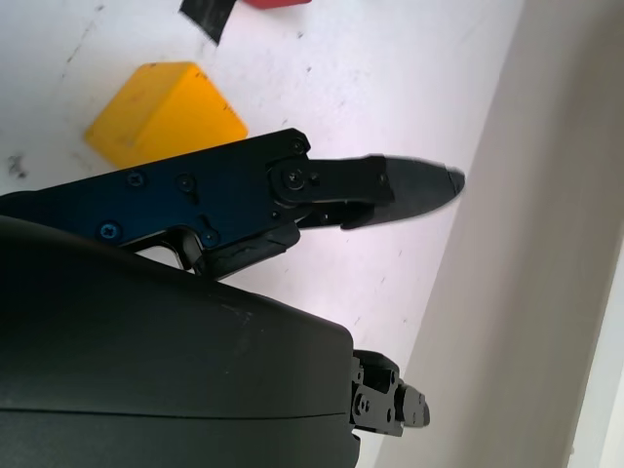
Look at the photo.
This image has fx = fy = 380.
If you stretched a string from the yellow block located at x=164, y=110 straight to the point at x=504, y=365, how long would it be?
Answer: 30.7in.
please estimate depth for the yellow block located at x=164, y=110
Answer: 6.4in.
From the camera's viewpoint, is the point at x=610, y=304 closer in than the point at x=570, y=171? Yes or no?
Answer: Yes.
